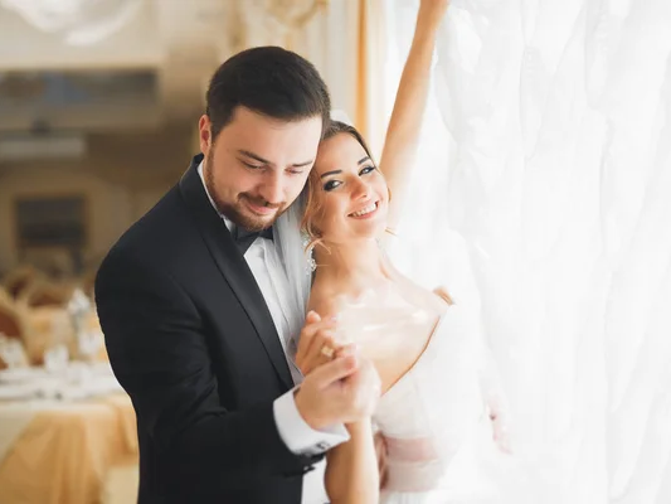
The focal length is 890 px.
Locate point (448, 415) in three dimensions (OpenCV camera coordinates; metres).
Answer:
(0.22, 0.31, 1.73)

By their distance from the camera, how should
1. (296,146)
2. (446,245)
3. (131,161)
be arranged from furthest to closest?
(131,161), (446,245), (296,146)

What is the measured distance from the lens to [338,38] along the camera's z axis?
11.3 ft

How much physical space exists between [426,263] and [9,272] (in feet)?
50.6

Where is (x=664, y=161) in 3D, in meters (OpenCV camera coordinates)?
(0.52, -0.14, 1.42)

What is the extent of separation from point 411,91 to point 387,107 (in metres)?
0.79

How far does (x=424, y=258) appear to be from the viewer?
2.14 meters

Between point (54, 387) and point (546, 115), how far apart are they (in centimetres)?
383

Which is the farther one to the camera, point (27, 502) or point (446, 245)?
point (27, 502)

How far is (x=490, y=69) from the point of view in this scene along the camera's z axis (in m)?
1.80

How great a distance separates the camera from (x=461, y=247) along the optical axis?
2160 mm

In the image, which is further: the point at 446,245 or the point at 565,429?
the point at 446,245

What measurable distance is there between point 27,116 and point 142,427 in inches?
520

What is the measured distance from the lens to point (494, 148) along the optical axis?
1.79 meters

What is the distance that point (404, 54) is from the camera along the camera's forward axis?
250cm

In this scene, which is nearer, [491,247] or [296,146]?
[296,146]

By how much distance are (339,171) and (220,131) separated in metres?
0.25

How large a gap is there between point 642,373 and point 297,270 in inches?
24.7

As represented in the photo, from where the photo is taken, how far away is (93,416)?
181 inches

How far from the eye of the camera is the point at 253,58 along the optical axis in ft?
4.84

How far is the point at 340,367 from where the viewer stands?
1.37 metres

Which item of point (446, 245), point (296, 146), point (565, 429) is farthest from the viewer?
point (446, 245)

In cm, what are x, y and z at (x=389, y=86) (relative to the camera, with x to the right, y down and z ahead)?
(16, -49, 264)
